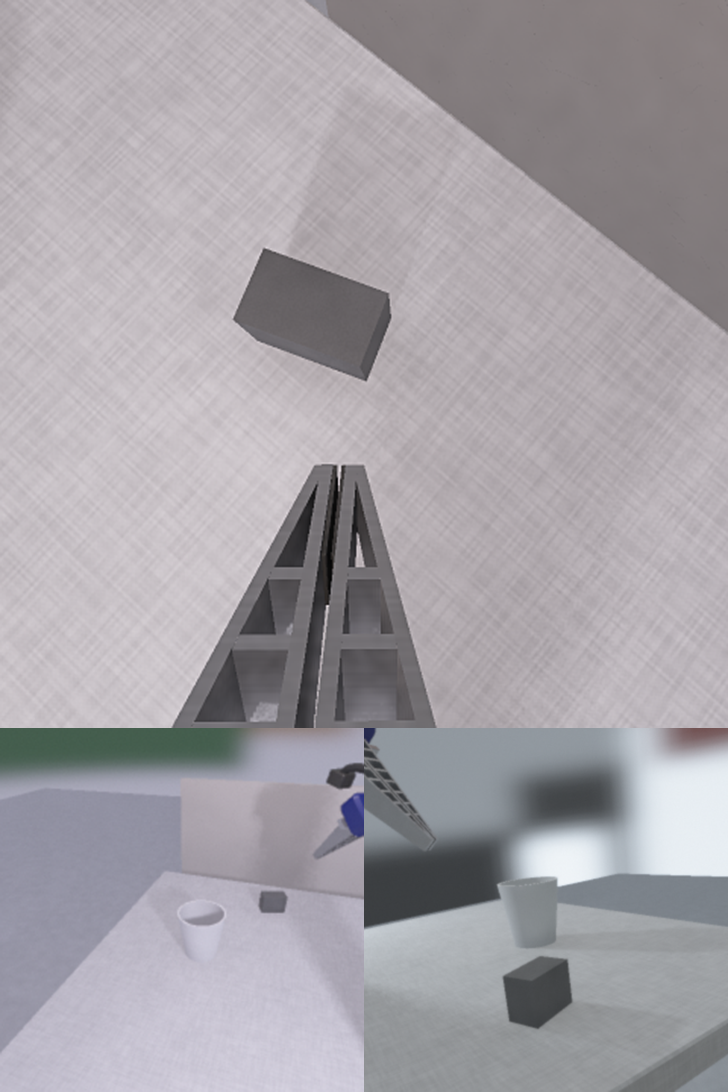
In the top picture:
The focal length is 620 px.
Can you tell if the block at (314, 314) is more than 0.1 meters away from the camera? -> yes
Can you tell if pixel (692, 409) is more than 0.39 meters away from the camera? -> no
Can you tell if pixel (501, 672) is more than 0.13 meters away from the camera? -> yes
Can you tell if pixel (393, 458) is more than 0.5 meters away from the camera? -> no
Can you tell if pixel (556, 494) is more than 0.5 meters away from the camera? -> no
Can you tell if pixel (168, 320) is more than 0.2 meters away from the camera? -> yes
